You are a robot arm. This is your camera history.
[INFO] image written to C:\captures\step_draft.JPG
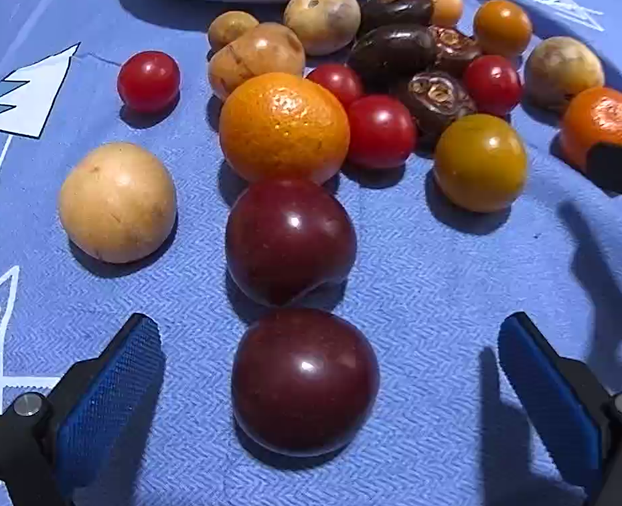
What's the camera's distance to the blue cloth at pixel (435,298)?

5 in

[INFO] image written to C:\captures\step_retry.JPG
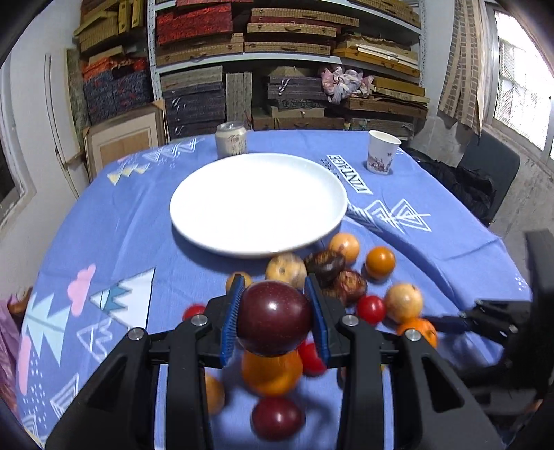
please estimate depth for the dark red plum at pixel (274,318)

3 in

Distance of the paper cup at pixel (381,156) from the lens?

15 in

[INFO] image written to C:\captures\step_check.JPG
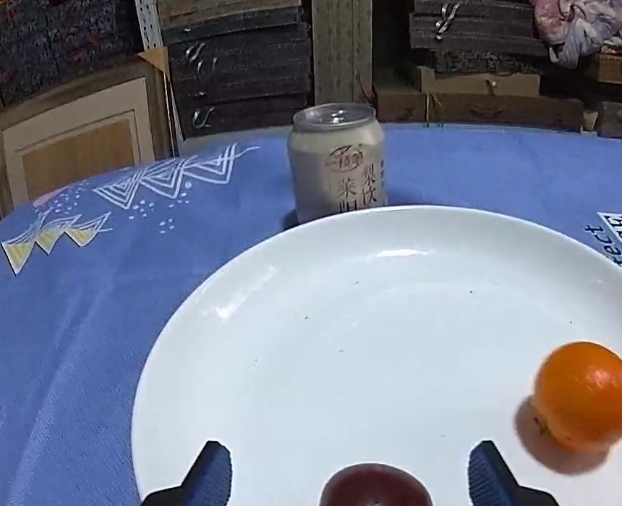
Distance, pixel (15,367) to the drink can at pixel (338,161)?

10 in

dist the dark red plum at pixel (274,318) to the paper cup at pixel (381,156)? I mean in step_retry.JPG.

16 in

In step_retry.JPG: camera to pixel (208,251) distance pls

10 in

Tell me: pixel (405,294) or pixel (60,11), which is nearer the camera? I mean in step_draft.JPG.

pixel (405,294)

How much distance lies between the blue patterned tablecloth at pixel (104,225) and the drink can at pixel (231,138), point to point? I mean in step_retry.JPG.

11 in

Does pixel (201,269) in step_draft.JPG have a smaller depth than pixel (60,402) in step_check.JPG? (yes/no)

yes

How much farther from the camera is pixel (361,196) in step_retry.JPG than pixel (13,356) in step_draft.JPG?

9 in

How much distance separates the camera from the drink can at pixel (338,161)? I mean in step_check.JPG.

11 in

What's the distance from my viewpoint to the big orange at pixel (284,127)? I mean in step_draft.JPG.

5 in

